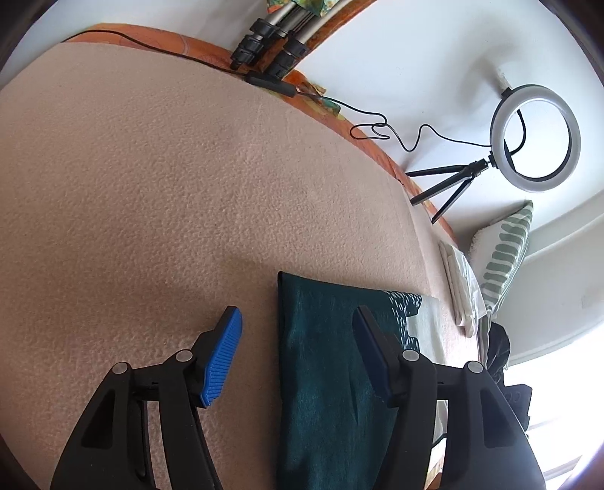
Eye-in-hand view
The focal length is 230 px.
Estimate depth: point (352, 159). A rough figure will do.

About 30 centimetres

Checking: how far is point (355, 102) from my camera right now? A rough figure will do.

About 34 centimetres

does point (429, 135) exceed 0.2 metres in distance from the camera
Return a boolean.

True

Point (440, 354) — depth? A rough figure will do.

About 24 centimetres

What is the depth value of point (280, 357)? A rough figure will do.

About 12 centimetres

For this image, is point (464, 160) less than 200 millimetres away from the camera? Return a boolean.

False

